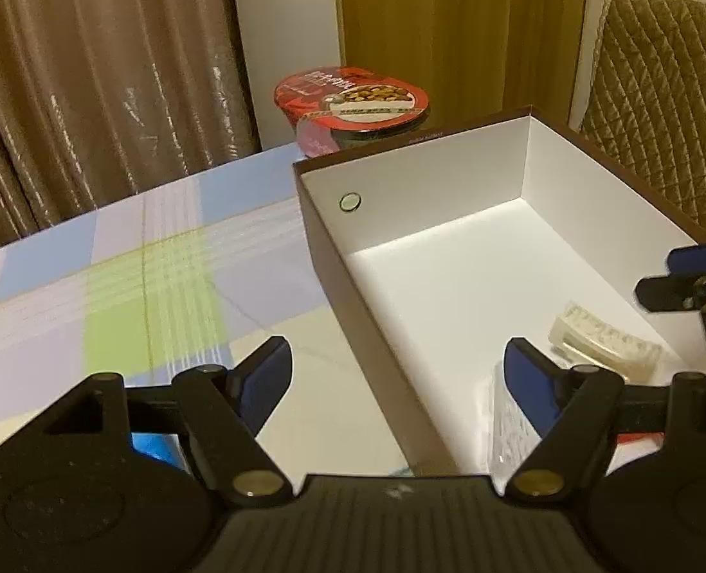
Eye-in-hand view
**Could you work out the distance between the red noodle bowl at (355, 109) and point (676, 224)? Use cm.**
33.6 centimetres

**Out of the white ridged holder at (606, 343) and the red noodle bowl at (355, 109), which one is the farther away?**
the red noodle bowl

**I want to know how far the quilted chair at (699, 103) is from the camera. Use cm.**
52.7 centimetres

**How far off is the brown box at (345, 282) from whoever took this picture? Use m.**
0.297 metres

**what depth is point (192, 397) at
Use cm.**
8.9 centimetres

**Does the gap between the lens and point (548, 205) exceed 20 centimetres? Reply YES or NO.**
YES

